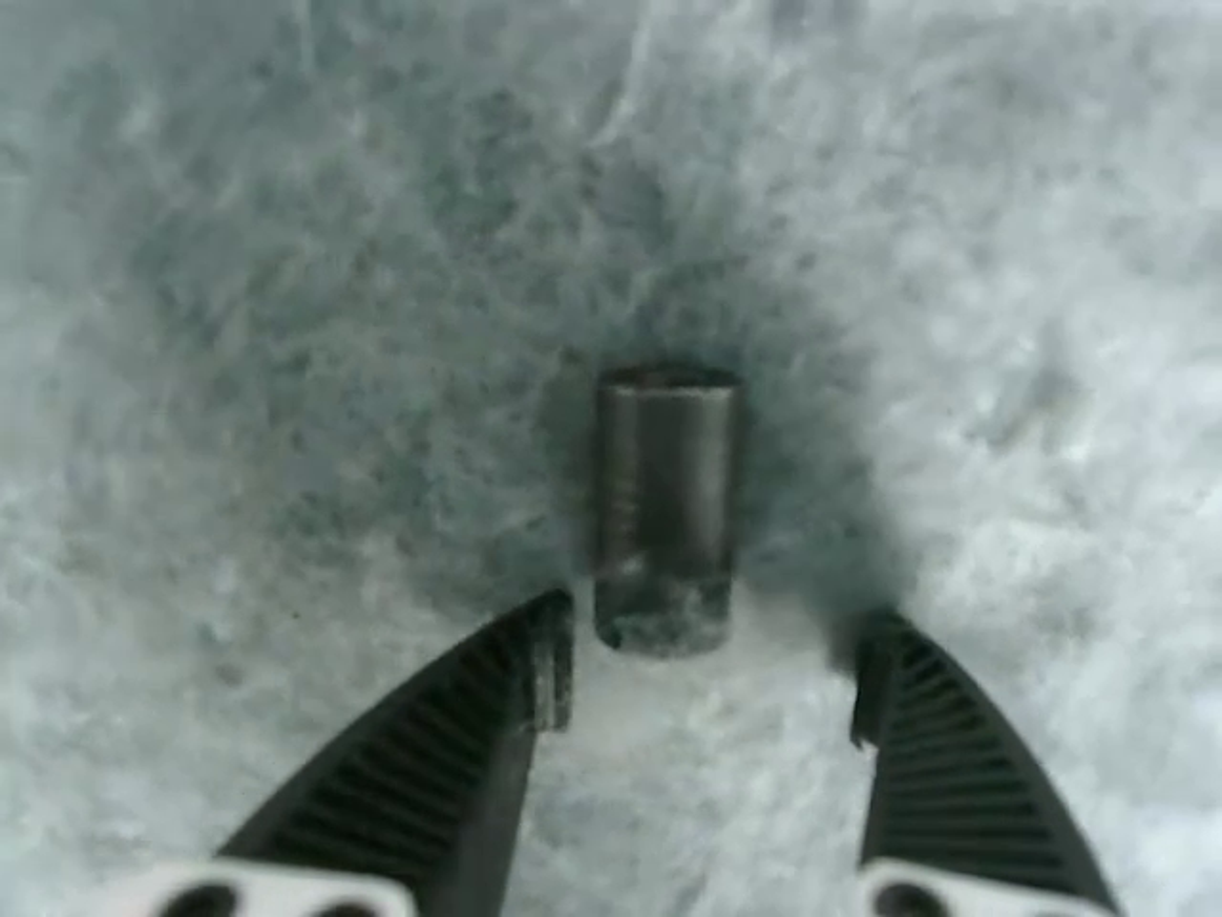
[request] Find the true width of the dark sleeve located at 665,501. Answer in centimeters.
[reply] 2 cm
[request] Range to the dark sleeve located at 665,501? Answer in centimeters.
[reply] 10 cm
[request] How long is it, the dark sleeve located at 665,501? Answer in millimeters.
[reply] 37 mm
